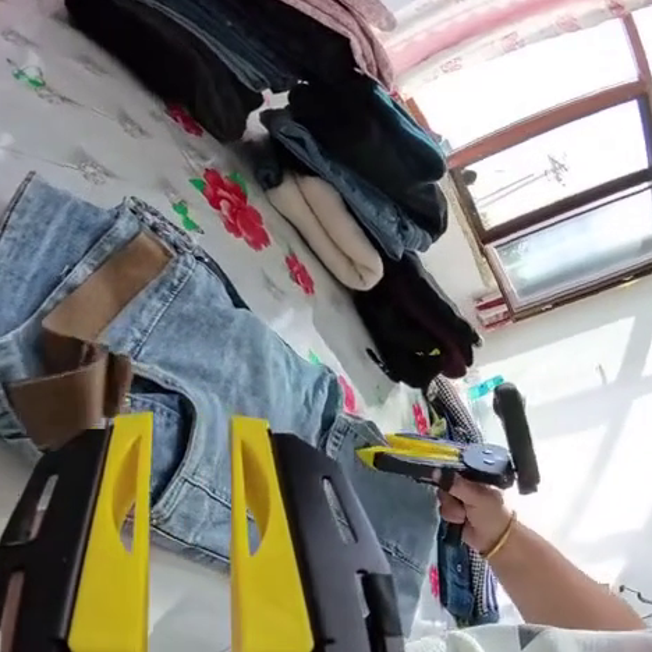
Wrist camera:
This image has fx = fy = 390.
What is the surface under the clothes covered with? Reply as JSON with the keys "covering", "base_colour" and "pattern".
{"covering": "cloth", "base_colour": "white", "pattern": "red flowers with green leaves"}
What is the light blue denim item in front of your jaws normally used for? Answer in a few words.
Wearing on the legs
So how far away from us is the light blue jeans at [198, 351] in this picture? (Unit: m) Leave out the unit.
0.294
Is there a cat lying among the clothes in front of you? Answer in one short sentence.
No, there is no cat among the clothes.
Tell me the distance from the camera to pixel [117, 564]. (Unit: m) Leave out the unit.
0.057
